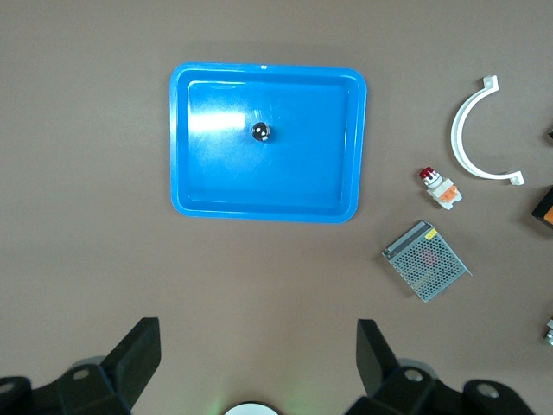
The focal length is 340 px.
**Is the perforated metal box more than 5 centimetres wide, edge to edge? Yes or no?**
Yes

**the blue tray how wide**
About 33.2 centimetres

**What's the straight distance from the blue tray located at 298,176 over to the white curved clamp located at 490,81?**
About 36.2 centimetres

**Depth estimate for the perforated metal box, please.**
About 60.1 centimetres

